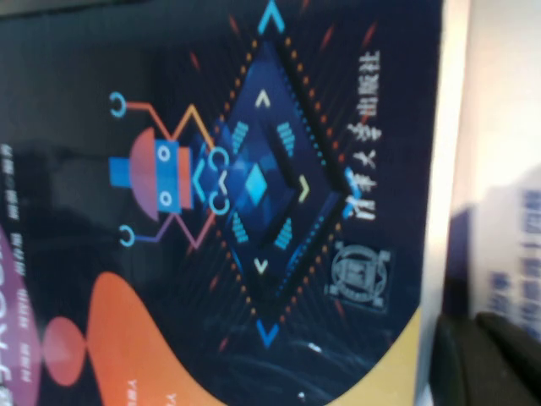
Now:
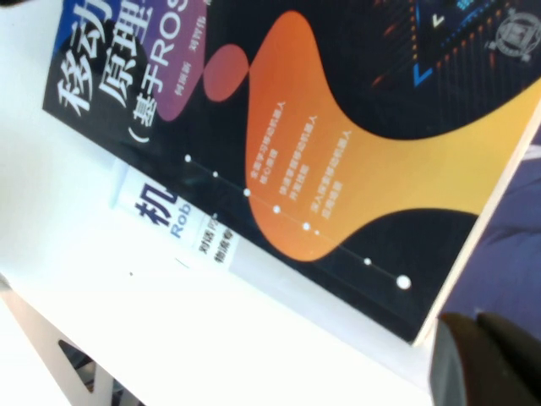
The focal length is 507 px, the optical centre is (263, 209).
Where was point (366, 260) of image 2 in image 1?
out of view
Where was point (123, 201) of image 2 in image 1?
out of view
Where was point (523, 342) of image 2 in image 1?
on the gripper
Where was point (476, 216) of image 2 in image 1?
out of view
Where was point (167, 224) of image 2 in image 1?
out of view
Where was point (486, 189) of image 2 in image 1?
out of view
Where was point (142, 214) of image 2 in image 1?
out of view
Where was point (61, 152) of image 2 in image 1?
out of view
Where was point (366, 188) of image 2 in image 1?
out of view
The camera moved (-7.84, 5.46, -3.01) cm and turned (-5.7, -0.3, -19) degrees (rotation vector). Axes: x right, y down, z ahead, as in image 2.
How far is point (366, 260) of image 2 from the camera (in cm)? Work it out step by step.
Same point in image 1: out of view, so can't triangulate
Depth ≈ 20.9 cm
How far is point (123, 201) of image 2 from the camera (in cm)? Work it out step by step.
Same point in image 1: out of view, so can't triangulate
Depth ≈ 29.1 cm
